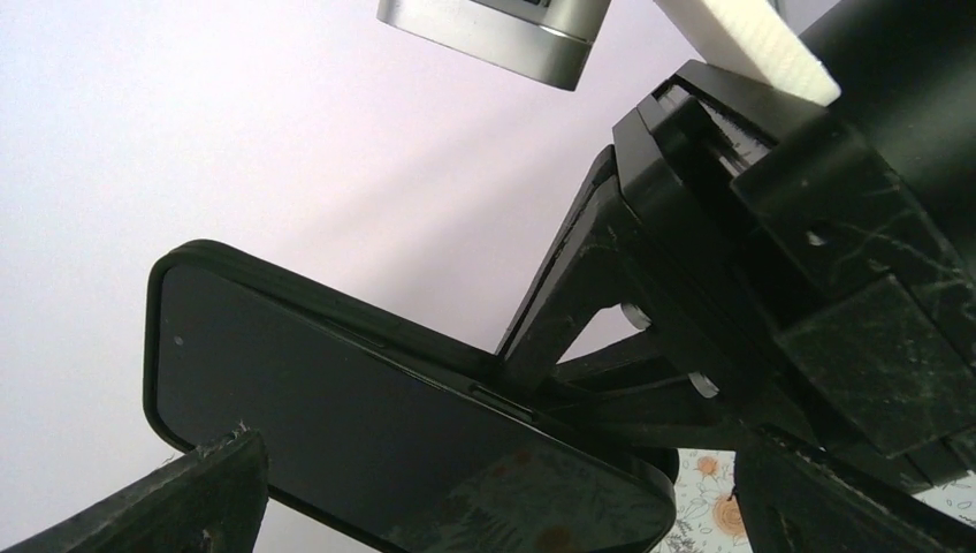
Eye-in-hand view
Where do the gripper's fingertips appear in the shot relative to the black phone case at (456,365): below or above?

below

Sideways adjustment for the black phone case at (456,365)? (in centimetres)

1.1 centimeters left

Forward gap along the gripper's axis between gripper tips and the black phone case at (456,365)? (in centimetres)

about 3.6 centimeters

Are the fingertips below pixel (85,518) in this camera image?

no

